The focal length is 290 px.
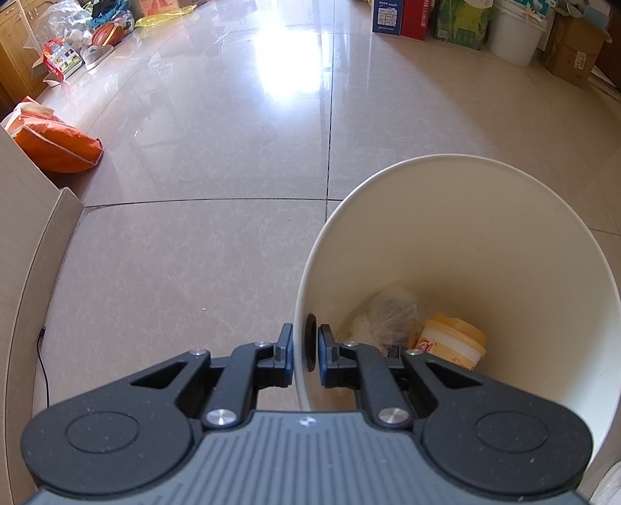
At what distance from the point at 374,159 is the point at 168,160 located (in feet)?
1.447

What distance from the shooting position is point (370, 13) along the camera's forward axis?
98.8 centimetres

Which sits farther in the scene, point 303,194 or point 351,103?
point 351,103

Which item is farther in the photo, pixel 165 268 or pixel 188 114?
pixel 188 114

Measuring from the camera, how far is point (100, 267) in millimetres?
467

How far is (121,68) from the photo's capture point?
926 millimetres

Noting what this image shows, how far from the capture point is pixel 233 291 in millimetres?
436

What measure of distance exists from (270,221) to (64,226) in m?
0.481

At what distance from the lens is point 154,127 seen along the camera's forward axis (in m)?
0.648

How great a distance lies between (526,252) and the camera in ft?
0.643

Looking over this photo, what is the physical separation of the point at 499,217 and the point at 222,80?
2.669ft

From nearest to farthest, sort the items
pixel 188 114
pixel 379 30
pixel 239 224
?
1. pixel 239 224
2. pixel 188 114
3. pixel 379 30

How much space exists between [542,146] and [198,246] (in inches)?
34.31

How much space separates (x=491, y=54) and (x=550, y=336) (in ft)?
4.031

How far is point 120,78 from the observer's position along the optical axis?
0.865 metres

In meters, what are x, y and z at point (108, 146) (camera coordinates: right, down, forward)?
(-0.556, -0.298, 0.636)

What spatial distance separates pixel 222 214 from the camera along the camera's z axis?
50.1cm

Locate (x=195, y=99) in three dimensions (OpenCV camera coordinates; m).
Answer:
(-0.315, -0.426, 0.689)

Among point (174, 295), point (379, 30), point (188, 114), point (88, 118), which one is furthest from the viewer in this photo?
point (379, 30)

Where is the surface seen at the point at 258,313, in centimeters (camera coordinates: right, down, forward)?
(-7.6, 8.9, 41.9)

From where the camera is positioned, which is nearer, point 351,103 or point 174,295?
point 174,295

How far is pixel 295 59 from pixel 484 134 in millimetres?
581

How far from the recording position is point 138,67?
2.895 ft
